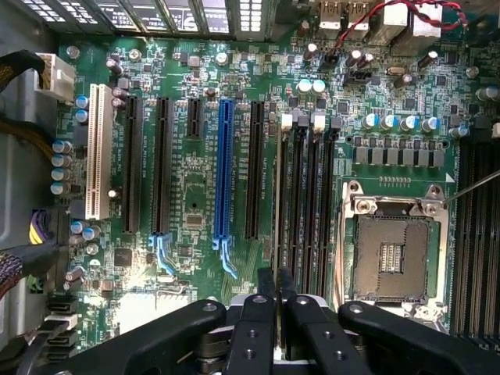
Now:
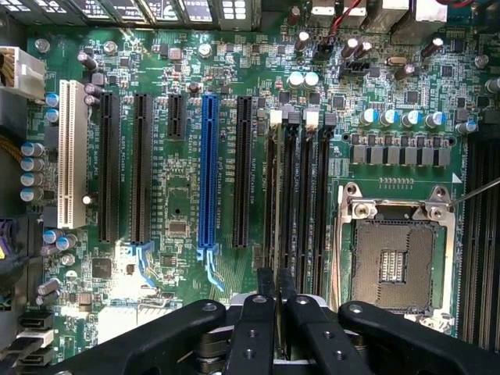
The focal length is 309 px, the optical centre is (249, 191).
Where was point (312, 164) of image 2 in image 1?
[319, 163]
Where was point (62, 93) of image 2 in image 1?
[92, 96]
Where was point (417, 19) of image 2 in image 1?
[414, 34]
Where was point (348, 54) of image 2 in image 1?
[352, 64]
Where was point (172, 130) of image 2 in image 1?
[191, 131]
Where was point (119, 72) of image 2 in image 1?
[142, 77]
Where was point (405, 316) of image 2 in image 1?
[403, 304]
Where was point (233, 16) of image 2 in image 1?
[248, 28]
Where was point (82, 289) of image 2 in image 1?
[104, 277]
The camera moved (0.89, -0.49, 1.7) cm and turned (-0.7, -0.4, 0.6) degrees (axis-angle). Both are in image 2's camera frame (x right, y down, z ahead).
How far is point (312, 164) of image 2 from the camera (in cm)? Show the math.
Same point in image 1: (319, 163)
Lens distortion: small
Without the rotation = (319, 163) rotated by (0.7, 0.4, -0.6) degrees = (321, 158)
Shift in x = 321 - 312 = 9 px, too small to triangulate
Estimated depth: about 18.7 cm
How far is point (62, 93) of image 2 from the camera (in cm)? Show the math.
Same point in image 1: (92, 96)
Lens distortion: small
Without the rotation = (92, 96) rotated by (0.7, 0.4, -0.6) degrees = (93, 94)
Shift in x = 93 - 62 = 31 px
Pixels from centre = 93 - 249 = -156 px
Depth = (focal length * move right - pixels from centre * move ahead) / shift = (309 * 0.89 - (-156) * 1.7) / 31 = (275.01 - (-265.2)) / 31 = 540.21 / 31 = 17.4 cm
